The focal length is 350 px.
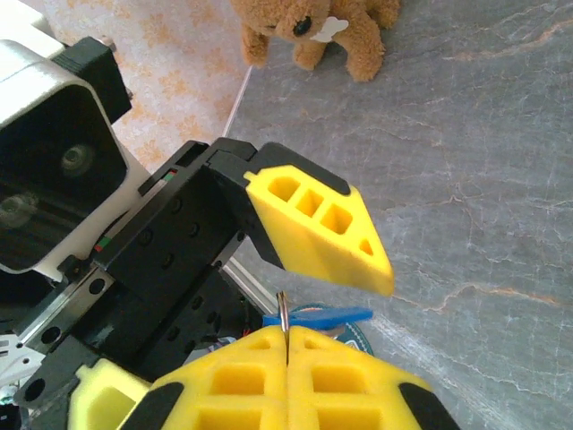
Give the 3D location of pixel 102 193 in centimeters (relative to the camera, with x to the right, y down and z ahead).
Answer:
(-5.8, -0.6, 10.8)

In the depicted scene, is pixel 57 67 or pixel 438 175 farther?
pixel 438 175

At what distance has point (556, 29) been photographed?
0.339 m

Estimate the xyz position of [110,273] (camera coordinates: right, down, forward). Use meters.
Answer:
(-0.062, 0.021, 0.120)

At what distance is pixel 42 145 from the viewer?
0.271ft

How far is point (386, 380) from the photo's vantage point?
0.214ft

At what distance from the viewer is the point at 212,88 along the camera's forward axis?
0.716 m

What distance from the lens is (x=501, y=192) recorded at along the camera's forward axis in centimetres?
35.2

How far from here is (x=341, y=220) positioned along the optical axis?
5.18 inches

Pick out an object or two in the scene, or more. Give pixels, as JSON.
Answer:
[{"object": "thin silver keyring", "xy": [284, 309]}, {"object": "blue tag", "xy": [327, 315]}]

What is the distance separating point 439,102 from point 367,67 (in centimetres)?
10.7

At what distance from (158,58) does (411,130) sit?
46.8cm

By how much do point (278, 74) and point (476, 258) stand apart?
0.432 m

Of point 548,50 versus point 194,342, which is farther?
point 548,50

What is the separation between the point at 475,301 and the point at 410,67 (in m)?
0.288

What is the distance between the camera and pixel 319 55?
526 millimetres

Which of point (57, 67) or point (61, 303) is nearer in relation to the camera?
point (57, 67)

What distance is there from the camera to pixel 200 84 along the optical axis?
69.7 cm
